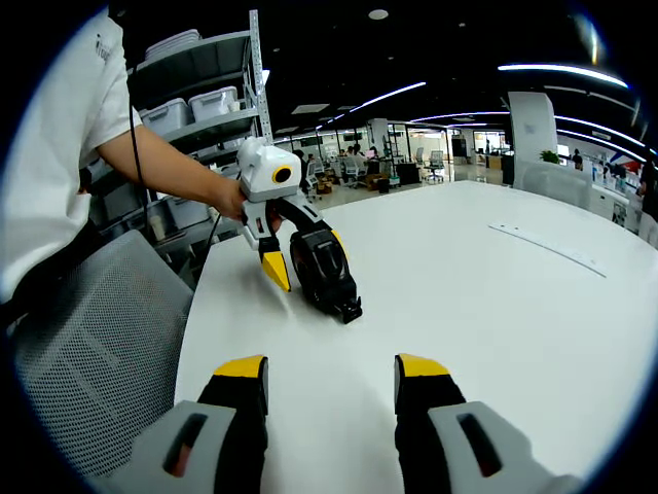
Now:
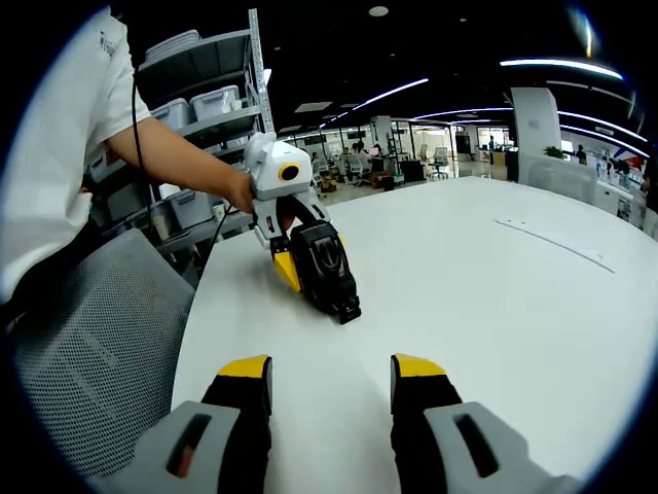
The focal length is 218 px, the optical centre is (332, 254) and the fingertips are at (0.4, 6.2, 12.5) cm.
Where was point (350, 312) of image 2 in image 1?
[352, 312]
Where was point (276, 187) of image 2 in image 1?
[268, 189]
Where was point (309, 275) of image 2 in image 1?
[313, 278]
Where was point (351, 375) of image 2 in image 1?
[350, 375]
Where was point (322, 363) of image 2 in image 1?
[321, 364]
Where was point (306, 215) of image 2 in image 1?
[301, 218]
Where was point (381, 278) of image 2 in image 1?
[379, 281]
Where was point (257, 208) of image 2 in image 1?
[247, 210]
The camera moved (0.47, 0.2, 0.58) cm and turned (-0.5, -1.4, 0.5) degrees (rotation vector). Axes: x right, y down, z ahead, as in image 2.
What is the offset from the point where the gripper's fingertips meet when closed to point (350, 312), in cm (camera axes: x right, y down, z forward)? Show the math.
Match in image 1: (352, 312)
Lens distortion: small
With the camera's turn undone = (352, 312) rotated by (0.5, 1.4, -0.5) degrees = (358, 310)
Parallax in x = 358 − 350 = 8 px, too small to triangulate
Depth by eye ≈ 20.2 cm
Right of the camera = (x − centre x) × depth / focal length = (350 − 332) × 20.2 / 218 = 1.7 cm
Down from the camera = (y − centre y) × depth / focal length = (312 − 254) × 20.2 / 218 = 5.4 cm
From the fingertips = (right, down, depth) − fingertips = (1.7, 5.4, 20.2) − (0.4, 6.2, 12.5) = (1.3, -0.8, 7.7) cm
Between the fingers? no
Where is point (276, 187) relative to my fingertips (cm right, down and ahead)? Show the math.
Match in image 1: (268, 189)
Lens distortion: small
With the camera's turn undone = (268, 189) rotated by (0.5, 1.4, -0.5) degrees = (273, 188)
Parallax in x = 273 − 276 = -3 px, too small to triangulate
Depth by eye ≈ 25.5 cm
Right of the camera ≈ -7.0 cm
Down from the camera ≈ -8.3 cm
From the fingertips = (right, down, depth) − fingertips = (-7.0, -8.3, 25.5) − (0.4, 6.2, 12.5) = (-7.4, -14.5, 13.0) cm
Between the fingers? no
